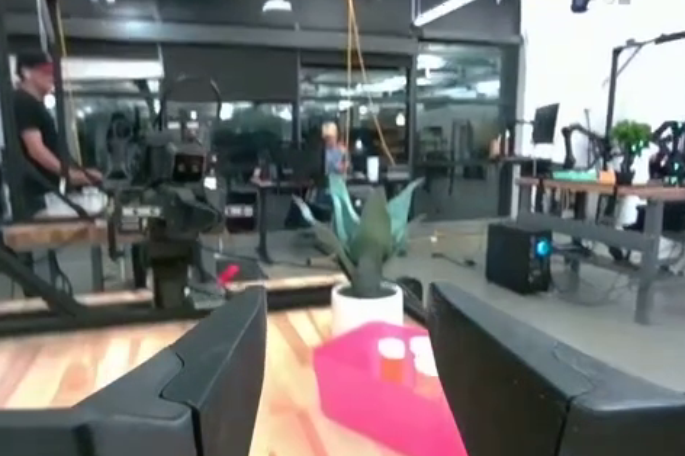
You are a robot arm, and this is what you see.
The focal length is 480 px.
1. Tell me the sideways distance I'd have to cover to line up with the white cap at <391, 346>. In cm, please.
right: 7
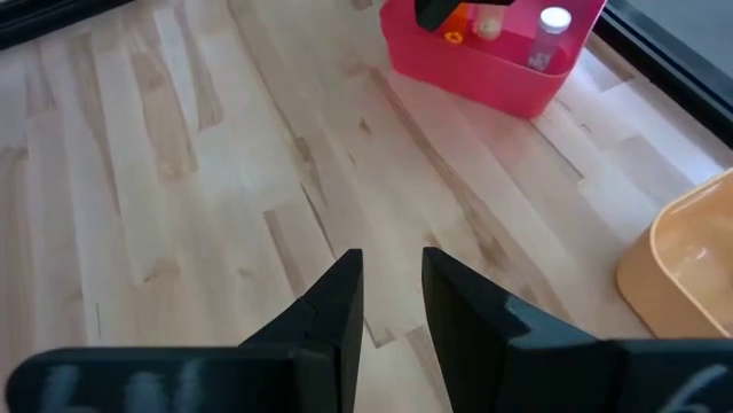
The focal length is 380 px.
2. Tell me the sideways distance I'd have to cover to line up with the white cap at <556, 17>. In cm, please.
right: 16
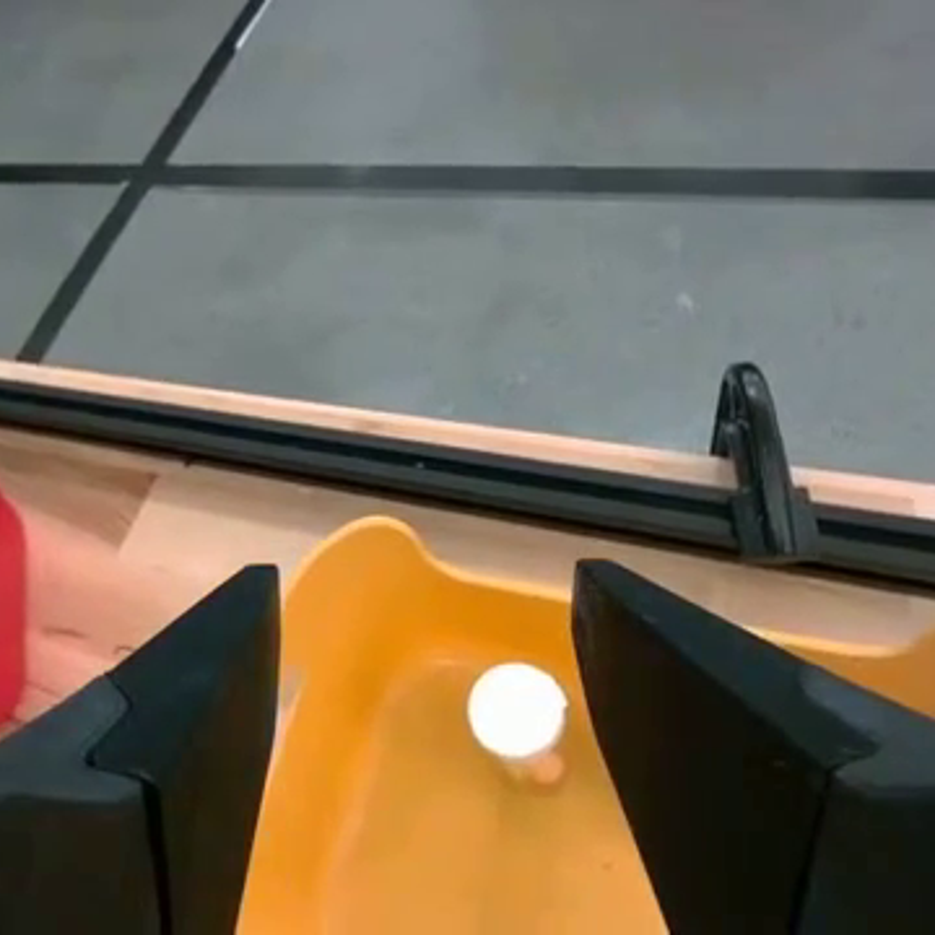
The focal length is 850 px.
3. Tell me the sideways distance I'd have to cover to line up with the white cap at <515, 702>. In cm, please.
right: 3
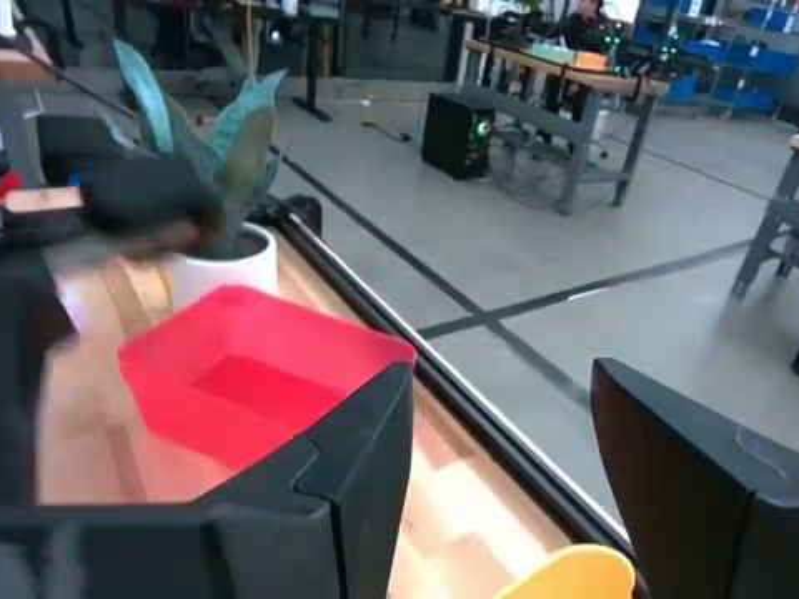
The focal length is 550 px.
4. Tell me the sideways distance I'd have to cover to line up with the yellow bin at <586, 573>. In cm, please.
right: 5
